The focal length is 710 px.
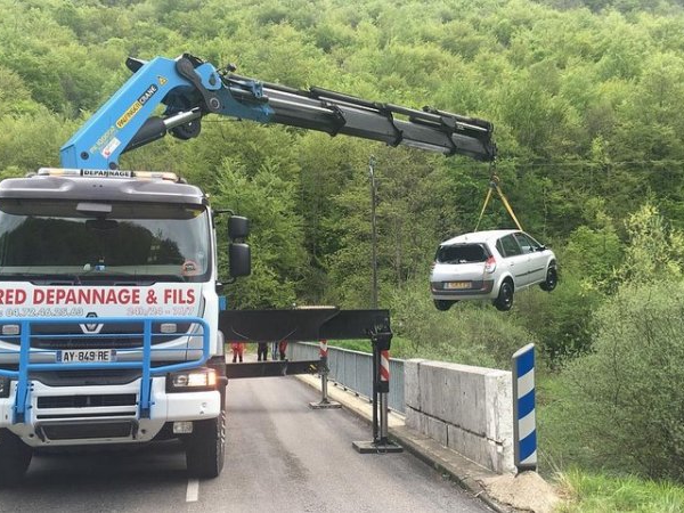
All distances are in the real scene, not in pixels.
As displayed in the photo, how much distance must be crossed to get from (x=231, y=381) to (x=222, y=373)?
18.7 metres

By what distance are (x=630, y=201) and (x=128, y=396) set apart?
176 ft

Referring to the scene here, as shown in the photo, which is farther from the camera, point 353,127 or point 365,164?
point 365,164

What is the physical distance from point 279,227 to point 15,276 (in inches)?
1906

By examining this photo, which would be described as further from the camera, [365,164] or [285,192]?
[285,192]

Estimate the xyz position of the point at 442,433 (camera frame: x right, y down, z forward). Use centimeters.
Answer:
(140, 246, 988)

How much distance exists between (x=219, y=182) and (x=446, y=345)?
3191cm

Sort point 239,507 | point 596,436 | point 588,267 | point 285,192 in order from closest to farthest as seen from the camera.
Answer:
point 239,507 < point 596,436 < point 588,267 < point 285,192

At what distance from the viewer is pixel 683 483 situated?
12468 millimetres

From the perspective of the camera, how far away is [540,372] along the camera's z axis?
34.0 m

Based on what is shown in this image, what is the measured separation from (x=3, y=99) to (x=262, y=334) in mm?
74383

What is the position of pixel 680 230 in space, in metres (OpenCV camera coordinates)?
(23.53, -1.79, 49.10)

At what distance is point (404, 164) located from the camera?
38929 mm

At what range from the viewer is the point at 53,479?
8617 millimetres

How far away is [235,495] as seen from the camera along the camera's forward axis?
780 cm

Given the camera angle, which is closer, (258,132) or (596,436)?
(596,436)

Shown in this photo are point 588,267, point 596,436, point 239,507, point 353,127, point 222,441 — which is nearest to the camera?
point 239,507

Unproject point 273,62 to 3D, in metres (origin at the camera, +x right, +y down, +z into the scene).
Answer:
(-7.28, -20.53, 75.51)

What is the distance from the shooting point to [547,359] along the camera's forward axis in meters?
34.6

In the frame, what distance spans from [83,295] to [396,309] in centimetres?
2702

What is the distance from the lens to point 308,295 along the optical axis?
59397 mm

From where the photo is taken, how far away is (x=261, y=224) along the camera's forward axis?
183ft

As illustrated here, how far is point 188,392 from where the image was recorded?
7513mm
